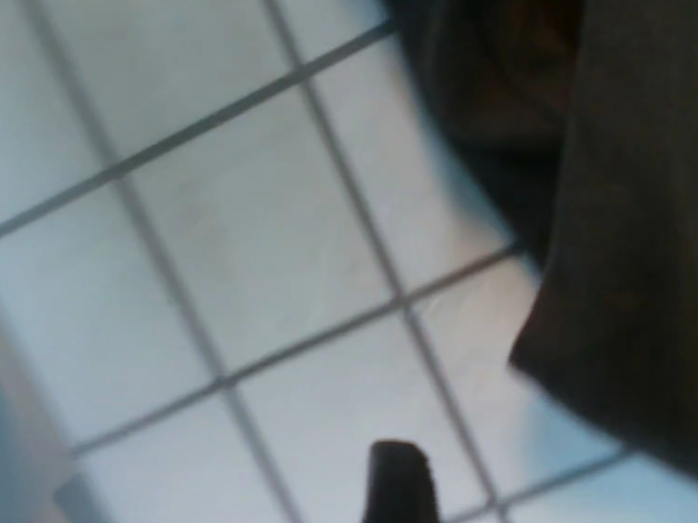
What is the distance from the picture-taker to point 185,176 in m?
0.173

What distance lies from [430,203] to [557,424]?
5.6 cm

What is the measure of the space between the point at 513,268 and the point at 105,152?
0.088 meters

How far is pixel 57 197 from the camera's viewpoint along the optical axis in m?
0.174

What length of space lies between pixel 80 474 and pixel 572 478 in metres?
0.111

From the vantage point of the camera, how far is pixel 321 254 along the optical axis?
17.7 cm

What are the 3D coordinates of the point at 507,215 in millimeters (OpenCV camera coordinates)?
(32, -9, 174)

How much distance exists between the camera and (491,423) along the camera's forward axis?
0.614 ft

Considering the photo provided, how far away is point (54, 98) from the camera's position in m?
0.169

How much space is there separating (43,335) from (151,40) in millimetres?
68

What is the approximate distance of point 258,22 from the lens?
0.540ft

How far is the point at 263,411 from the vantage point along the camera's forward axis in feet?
0.603

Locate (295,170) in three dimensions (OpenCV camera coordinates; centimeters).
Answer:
(-1.1, -1.9, 17.3)

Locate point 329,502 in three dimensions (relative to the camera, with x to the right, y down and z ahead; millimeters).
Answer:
(-4, 55, 190)

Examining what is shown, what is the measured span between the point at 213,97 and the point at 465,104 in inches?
1.96

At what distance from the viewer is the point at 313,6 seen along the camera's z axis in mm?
164

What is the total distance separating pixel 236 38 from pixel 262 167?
2.6cm

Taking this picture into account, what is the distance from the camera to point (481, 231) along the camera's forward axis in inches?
6.95
